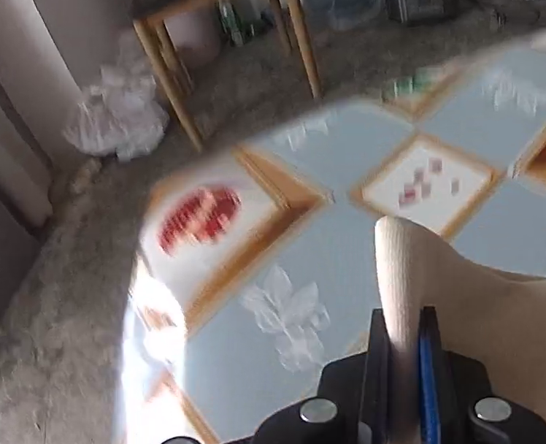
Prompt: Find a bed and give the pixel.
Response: Not visible.

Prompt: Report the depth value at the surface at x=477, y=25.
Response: 47.2 inches.

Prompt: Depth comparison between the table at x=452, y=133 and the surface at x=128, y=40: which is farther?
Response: The surface at x=128, y=40.

